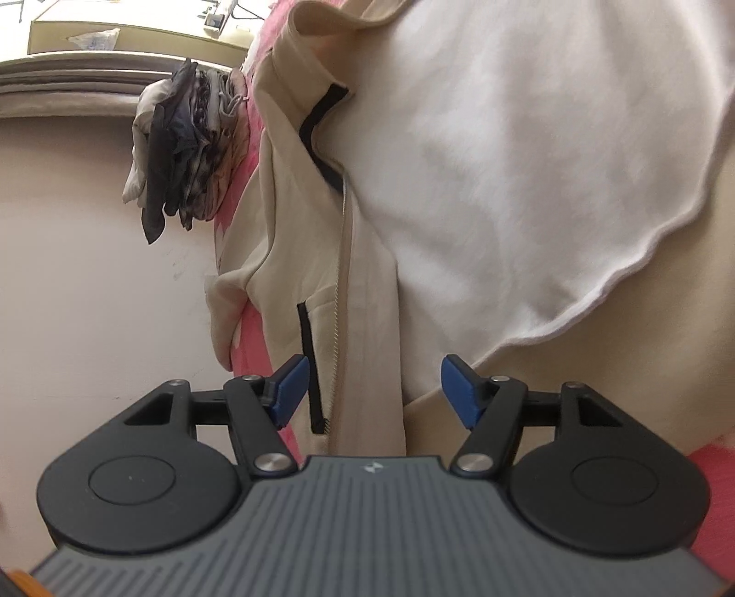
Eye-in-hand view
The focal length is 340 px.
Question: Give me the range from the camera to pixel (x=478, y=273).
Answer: I'd estimate 18.5 cm.

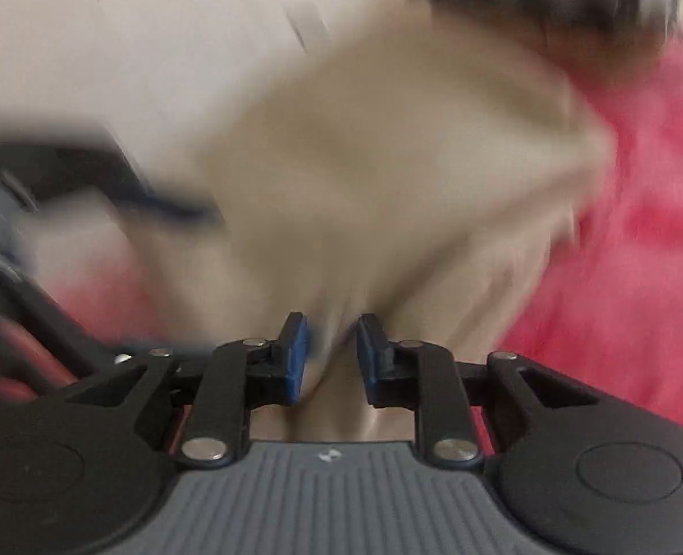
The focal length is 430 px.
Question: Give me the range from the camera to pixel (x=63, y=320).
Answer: I'd estimate 13.2 cm.

